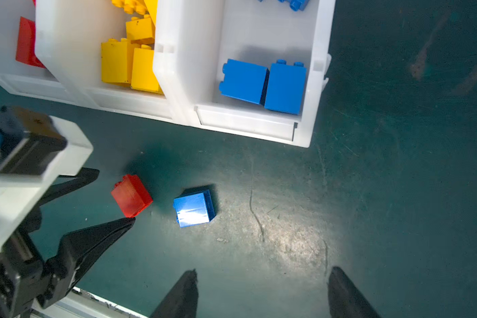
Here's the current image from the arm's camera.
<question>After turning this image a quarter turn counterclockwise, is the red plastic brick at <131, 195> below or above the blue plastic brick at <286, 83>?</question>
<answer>below</answer>
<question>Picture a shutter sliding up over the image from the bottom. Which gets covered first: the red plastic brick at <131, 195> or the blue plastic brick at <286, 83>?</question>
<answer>the red plastic brick</answer>
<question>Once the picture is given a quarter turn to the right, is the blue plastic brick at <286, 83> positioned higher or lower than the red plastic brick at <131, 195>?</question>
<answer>lower</answer>
